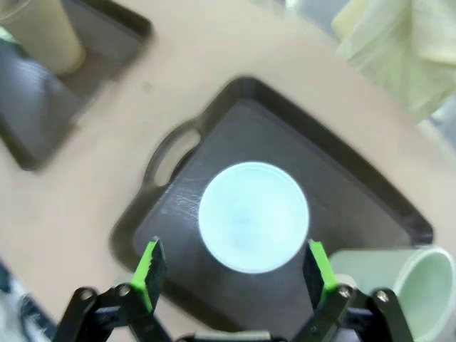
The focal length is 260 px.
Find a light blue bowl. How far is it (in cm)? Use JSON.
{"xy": [252, 215], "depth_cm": 26.6}
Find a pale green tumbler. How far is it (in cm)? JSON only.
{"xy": [420, 286], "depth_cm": 19.6}
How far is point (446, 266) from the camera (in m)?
0.17
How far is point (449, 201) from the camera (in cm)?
34.5
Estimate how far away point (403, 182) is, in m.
0.34
